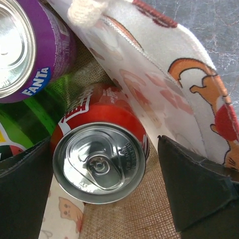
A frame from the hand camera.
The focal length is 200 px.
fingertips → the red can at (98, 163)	4.1 cm
